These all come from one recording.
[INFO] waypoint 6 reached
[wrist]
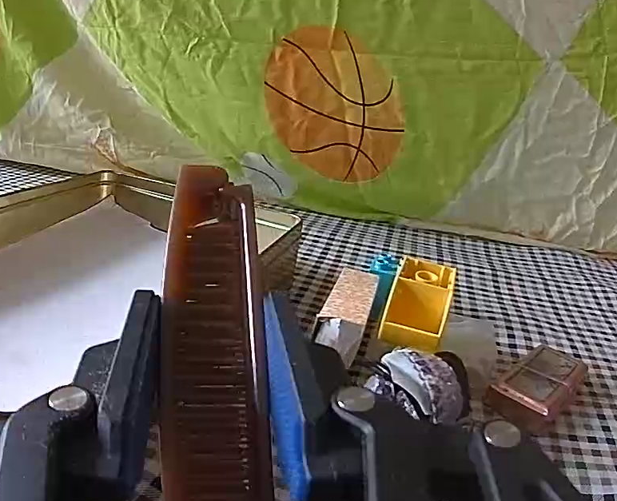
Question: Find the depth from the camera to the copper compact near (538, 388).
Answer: 250 mm

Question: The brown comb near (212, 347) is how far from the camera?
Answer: 112 mm

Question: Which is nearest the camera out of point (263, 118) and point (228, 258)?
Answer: point (228, 258)

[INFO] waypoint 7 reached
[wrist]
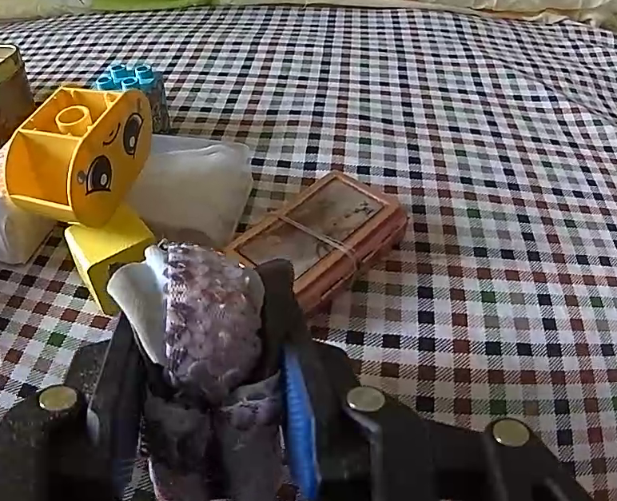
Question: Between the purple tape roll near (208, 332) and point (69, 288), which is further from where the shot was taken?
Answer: point (69, 288)

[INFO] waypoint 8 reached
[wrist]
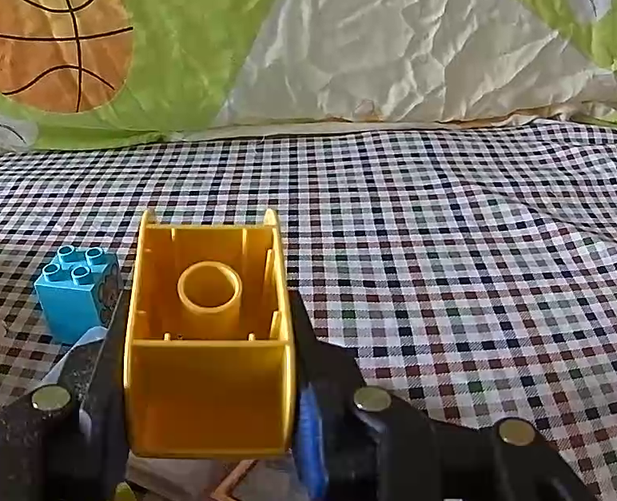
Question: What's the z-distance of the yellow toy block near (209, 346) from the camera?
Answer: 87 mm

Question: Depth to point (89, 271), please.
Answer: 201 mm

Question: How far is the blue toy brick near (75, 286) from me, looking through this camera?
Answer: 197 mm

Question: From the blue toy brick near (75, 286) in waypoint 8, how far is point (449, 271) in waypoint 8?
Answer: 194 mm

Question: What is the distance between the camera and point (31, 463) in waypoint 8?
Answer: 60 mm

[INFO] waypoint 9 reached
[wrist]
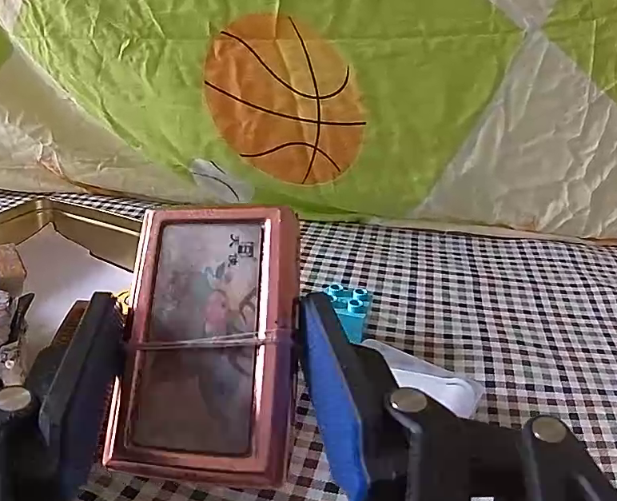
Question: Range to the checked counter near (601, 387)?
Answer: 272 mm

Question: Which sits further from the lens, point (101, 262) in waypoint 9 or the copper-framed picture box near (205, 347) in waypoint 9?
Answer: point (101, 262) in waypoint 9

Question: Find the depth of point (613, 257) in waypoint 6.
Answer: 517 mm

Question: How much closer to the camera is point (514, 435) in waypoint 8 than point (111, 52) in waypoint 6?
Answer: 428 mm

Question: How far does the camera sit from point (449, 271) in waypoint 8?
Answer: 270 mm

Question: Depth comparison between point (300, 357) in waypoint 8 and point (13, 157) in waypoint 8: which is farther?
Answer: point (13, 157) in waypoint 8

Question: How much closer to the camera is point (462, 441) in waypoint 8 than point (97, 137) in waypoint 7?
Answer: 72 mm

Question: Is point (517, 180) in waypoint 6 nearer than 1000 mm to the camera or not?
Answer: yes

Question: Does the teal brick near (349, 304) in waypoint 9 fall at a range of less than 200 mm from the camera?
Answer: no

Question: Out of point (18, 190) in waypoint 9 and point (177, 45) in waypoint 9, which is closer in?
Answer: point (177, 45) in waypoint 9

